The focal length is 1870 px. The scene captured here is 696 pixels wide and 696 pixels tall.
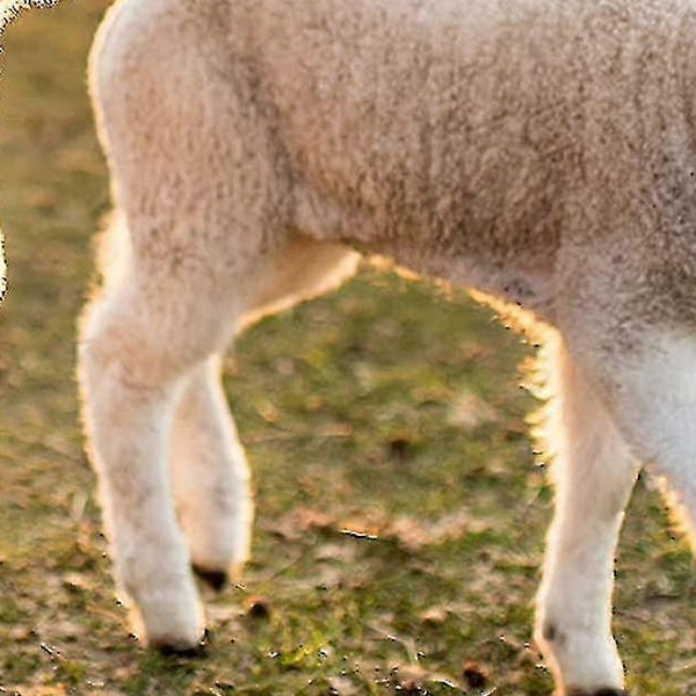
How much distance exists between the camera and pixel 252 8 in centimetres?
379

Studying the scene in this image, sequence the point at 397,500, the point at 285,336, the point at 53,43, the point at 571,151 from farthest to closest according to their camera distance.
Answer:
the point at 53,43 → the point at 285,336 → the point at 397,500 → the point at 571,151

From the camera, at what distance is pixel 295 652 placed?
418 cm

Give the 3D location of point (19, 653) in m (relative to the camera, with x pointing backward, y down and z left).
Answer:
(-4.13, 0.66, 0.72)

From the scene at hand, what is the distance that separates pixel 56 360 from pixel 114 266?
5.18 ft

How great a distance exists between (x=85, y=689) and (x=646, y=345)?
1411 mm

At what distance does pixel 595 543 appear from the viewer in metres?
3.96

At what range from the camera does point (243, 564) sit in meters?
4.53

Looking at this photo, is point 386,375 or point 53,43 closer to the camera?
point 386,375

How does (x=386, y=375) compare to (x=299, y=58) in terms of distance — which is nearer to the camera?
(x=299, y=58)

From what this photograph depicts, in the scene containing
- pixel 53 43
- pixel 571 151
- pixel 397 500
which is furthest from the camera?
pixel 53 43

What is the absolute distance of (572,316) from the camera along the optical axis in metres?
3.60

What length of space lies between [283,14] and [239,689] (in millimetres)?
1426

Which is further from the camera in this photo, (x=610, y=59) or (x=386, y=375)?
(x=386, y=375)

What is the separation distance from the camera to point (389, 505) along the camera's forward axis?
16.2 feet

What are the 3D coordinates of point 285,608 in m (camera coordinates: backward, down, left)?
(-4.38, 0.60, 0.14)

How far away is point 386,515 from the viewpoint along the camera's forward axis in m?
4.87

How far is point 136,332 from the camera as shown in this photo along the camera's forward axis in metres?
3.92

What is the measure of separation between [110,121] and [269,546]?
1251mm

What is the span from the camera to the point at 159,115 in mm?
3852

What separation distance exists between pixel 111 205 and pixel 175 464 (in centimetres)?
280

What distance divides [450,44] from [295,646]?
1400 mm

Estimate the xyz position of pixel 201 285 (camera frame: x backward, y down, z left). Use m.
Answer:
(-3.87, -0.13, 0.30)
